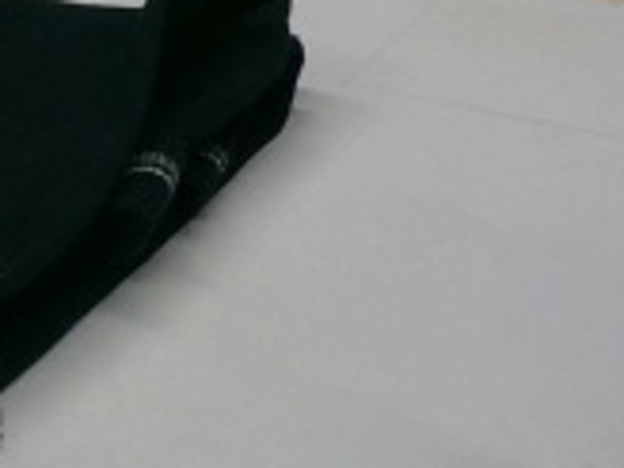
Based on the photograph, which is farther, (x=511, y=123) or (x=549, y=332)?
(x=511, y=123)

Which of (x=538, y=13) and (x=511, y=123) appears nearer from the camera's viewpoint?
(x=511, y=123)

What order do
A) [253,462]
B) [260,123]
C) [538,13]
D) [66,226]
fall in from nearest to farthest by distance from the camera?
1. [253,462]
2. [66,226]
3. [260,123]
4. [538,13]

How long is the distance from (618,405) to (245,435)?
0.289 feet

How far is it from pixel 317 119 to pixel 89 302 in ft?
0.415

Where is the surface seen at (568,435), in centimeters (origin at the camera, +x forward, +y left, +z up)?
(18.6, -5.9, -4.6)

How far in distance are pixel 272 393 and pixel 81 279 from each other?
2.52 inches

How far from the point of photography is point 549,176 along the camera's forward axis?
0.279 m

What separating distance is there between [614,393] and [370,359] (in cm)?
5.9

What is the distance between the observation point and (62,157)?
0.275m

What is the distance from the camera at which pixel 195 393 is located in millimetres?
197

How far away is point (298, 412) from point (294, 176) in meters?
0.106

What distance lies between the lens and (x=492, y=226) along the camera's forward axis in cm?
25.5

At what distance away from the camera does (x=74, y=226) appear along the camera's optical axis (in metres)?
0.219

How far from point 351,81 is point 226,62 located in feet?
0.223

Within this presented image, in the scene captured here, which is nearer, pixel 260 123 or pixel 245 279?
pixel 245 279

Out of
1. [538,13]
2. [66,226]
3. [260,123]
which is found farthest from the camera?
[538,13]

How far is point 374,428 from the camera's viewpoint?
18.8 cm

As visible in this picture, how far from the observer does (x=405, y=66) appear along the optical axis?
13.91 inches

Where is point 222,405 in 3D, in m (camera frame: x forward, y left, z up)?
(0.194, 0.021, -0.040)

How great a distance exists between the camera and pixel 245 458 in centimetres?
18.1

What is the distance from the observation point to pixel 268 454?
18.2cm

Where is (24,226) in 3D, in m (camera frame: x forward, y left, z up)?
(0.242, 0.083, 0.002)
